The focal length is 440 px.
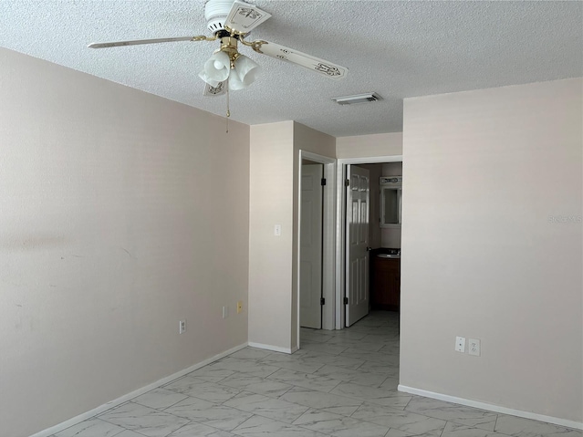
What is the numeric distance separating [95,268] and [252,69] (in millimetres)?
1918

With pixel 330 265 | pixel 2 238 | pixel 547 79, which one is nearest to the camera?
pixel 2 238

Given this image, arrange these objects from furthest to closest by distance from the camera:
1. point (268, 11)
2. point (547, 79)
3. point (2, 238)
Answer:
1. point (547, 79)
2. point (2, 238)
3. point (268, 11)

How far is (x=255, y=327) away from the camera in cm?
469

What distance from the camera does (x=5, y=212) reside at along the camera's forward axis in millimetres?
2543

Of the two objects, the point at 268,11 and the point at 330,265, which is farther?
the point at 330,265

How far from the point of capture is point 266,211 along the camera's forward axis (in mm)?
4629

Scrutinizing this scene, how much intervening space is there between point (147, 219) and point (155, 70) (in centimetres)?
116

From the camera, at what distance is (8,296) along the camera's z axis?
256 cm

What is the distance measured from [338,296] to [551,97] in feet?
10.4

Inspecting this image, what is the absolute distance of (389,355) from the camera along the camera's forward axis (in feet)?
14.6

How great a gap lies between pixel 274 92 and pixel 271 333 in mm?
2485

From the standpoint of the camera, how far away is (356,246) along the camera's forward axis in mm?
5665

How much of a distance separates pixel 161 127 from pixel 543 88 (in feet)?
9.44

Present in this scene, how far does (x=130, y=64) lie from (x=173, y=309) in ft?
6.53

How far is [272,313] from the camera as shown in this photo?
4569 mm

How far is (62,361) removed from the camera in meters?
2.85

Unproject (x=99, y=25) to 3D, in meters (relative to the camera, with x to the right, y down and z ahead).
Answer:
(-0.96, -0.97, 2.19)

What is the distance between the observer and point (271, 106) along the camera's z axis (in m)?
3.84

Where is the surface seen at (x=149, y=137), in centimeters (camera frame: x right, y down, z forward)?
(-113, -65, 349)

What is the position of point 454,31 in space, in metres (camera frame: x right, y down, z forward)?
(0.83, -0.95, 2.23)

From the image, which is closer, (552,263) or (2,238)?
(2,238)

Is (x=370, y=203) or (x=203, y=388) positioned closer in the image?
(x=203, y=388)
